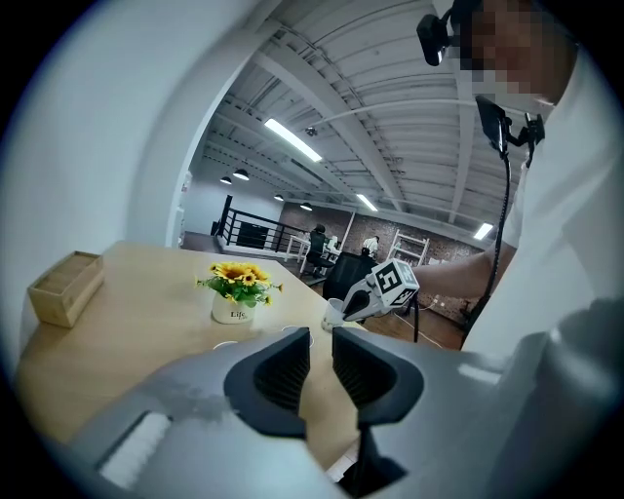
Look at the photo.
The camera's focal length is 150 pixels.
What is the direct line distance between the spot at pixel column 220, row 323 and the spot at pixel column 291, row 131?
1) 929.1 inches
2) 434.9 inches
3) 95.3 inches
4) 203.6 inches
3

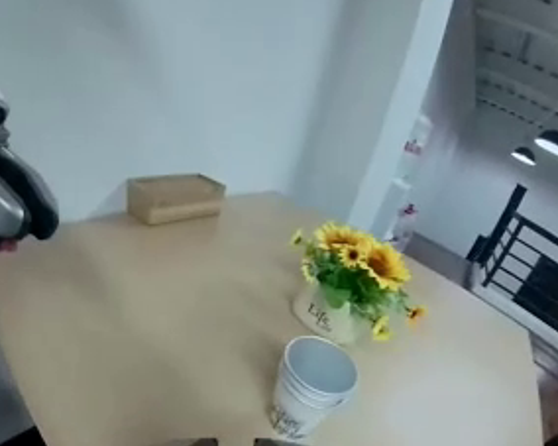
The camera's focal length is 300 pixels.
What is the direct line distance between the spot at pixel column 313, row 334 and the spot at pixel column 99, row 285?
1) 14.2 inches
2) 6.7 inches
1

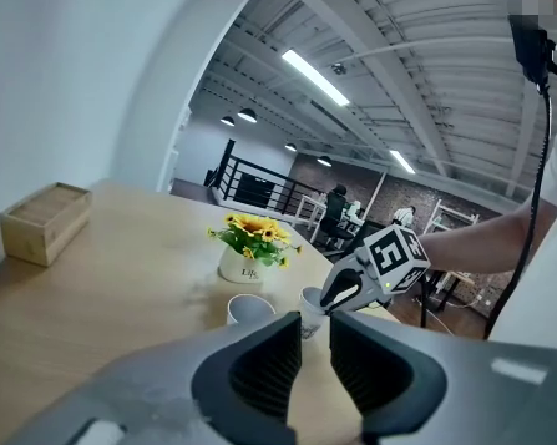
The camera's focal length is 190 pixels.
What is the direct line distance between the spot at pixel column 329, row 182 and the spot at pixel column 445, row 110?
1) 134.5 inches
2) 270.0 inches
1

